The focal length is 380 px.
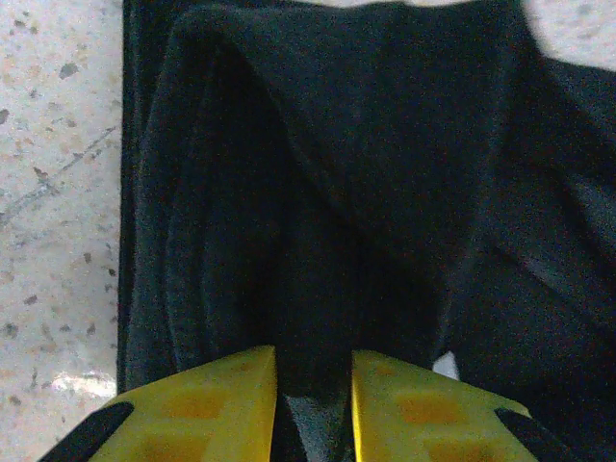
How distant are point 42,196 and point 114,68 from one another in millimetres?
37

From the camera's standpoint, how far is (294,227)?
0.10m

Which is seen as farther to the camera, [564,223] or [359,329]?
[564,223]

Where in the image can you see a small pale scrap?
(445,364)

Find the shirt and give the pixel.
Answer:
(385, 144)

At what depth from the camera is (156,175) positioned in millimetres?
94

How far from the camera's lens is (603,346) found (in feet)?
0.43

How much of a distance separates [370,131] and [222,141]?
3.8 centimetres

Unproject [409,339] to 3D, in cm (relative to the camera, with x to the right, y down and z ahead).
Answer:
(2.8, 3.0, 10.4)

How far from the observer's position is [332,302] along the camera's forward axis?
0.335 feet

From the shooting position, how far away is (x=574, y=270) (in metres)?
0.13

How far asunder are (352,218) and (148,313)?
5.8 centimetres

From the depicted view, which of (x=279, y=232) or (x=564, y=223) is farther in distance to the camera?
(x=564, y=223)

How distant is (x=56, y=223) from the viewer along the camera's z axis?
0.10m

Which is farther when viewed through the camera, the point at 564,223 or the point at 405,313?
the point at 564,223

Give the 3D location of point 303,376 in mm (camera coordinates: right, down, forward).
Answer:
(-1, 39, 99)

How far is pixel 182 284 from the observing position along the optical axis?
0.09 m

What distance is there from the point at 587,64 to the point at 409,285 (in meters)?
0.12

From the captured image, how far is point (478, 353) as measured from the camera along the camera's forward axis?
127 mm
